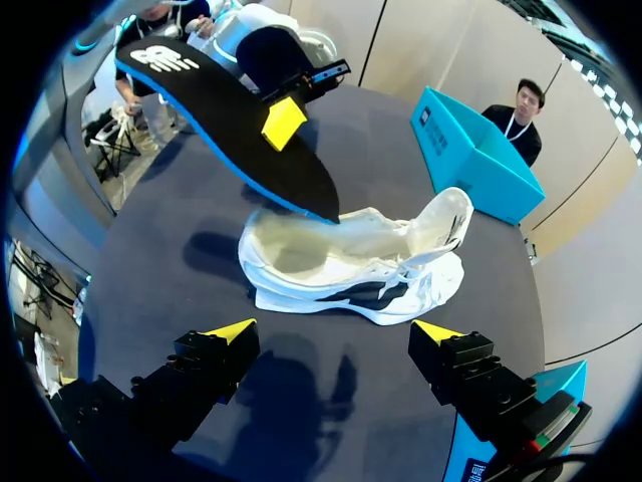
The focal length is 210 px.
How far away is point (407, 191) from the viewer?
0.39 metres

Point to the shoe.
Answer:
(346, 272)

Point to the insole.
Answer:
(222, 122)

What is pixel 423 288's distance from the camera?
0.23 m

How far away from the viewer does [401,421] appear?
0.638ft

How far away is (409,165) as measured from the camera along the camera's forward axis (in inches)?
17.27

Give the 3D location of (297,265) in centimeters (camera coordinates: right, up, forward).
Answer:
(-4.4, -2.2, 24.6)

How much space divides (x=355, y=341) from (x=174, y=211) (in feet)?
1.13

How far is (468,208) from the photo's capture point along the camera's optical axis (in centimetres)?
14.3

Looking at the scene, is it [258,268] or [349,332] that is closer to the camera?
[258,268]

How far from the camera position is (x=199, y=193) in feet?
0.98

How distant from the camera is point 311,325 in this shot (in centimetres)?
24.1

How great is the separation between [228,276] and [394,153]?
43.2 cm

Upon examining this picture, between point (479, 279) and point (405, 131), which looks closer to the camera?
point (479, 279)

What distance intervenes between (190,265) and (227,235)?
70 millimetres

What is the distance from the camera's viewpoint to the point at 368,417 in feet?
0.64

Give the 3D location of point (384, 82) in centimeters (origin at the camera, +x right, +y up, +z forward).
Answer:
(37.2, 122.9, 120.3)

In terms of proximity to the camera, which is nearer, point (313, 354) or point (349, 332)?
point (313, 354)

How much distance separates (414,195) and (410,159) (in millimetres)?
127
